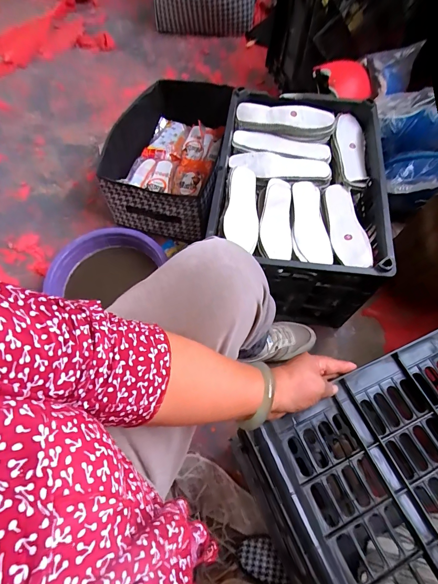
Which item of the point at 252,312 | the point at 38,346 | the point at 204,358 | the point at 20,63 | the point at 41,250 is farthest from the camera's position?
the point at 20,63

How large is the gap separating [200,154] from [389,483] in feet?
3.05

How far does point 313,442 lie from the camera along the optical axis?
394 millimetres

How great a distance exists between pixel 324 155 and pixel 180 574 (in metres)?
0.79

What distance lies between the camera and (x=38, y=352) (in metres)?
0.21

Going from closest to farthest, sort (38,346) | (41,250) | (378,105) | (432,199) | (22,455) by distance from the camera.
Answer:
(22,455) → (38,346) → (432,199) → (378,105) → (41,250)

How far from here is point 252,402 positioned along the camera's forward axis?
33.4 cm

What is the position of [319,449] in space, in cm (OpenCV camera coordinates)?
(12.1, 19.1, 39.1)

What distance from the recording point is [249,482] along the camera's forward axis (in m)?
0.61

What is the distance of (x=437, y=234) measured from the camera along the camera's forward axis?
685 mm

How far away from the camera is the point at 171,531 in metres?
0.22

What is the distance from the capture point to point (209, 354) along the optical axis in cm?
33.7

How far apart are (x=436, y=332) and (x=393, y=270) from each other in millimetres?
141

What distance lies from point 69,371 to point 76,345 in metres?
0.02

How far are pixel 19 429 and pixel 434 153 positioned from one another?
0.98 m

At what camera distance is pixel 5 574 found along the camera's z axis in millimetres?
135

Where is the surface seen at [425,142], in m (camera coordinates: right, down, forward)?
(0.495, -0.359, 0.774)

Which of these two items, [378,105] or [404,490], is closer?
[404,490]

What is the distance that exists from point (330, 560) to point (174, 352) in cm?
28.0

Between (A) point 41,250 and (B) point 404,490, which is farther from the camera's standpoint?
(A) point 41,250

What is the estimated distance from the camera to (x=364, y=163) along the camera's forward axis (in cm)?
73.4

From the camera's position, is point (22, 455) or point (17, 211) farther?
point (17, 211)

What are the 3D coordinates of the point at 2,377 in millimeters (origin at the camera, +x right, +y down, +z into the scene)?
(-127, 50, 189)
